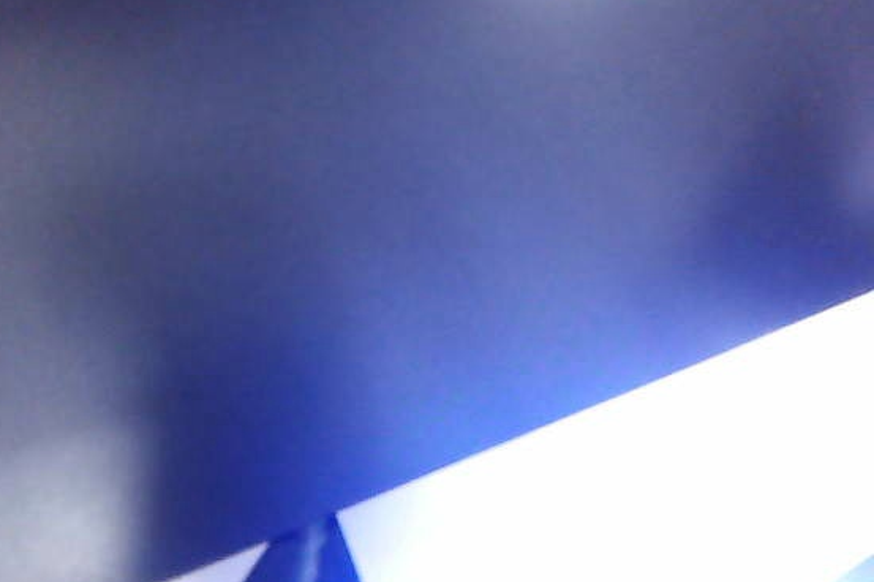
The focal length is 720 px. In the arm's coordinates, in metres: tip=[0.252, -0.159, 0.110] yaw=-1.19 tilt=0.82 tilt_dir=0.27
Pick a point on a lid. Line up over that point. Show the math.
Lid: pixel (339, 241)
Where the gripper would land: (311, 512)
Error right in the image ~ 0.002 m
Error up in the image ~ 0.040 m
Image right, in the arm's axes = (cos(yaw), sin(yaw)) = (cos(-1.19), sin(-1.19)) = (0.372, -0.928)
Image up, in the arm's axes = (-sin(yaw), cos(yaw)) = (0.928, 0.372)
Move = error right * image right + error up * image up = 0.002 * (0.372, -0.928) + 0.040 * (0.928, 0.372) = (0.038, 0.013) m
New position = tip + move = (0.252, -0.159) + (0.038, 0.013) = (0.290, -0.146) m
Distance to move = sqrt(0.038**2 + 0.013**2) = 0.040 m
Lined up before the move (within 0.02 m)? 0.040 >= 0.02, so no
